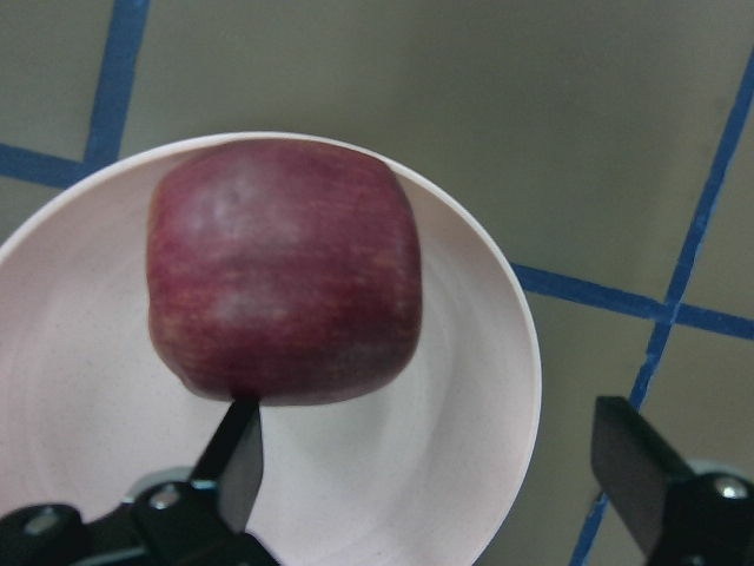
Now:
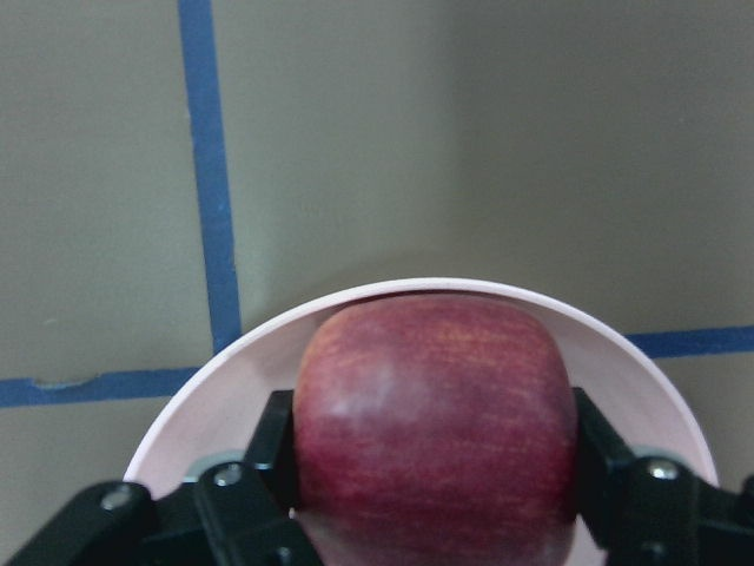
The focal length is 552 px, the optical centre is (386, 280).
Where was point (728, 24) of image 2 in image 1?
[621, 21]
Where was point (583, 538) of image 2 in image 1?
[395, 423]
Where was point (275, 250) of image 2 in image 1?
[185, 68]
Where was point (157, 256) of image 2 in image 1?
[59, 30]
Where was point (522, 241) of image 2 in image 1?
[415, 142]
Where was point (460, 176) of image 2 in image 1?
[377, 63]
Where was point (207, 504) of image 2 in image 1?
on the gripper
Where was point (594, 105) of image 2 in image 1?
[504, 45]
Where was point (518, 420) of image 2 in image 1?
[379, 237]
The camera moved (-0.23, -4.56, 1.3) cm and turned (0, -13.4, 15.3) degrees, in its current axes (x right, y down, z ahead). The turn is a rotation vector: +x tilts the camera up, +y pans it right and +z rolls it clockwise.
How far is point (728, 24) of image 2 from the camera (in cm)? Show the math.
Same point in image 1: (621, 21)
Lens distortion: small
With the camera's turn undone = (621, 21) rotated by (0, 13.4, -15.3) degrees = (700, -89)
Parallax in y = -89 - 24 = -113 px
Pixels from centre = -89 - 280 = -369 px
Depth = (focal length * move down - pixels from centre * move ahead) / parallax = (552 * (-4.56) - (-369) * 1.3) / (-113) = (-2517.12 - (-479.7)) / (-113) = -2037.42 / (-113) = 18.0 cm
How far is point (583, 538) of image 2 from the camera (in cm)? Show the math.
Same point in image 1: (395, 423)
Lens distortion: small
With the camera's turn undone = (395, 423) rotated by (0, 13.4, -15.3) degrees = (565, 403)
Parallax in y = 403 - 538 = -135 px
Pixels from centre = 403 - 280 = 123 px
Depth = (focal length * move down - pixels from centre * move ahead) / parallax = (552 * (-4.56) - 123 * 1.3) / (-135) = (-2517.12 - 159.9) / (-135) = -2677.02 / (-135) = 19.8 cm
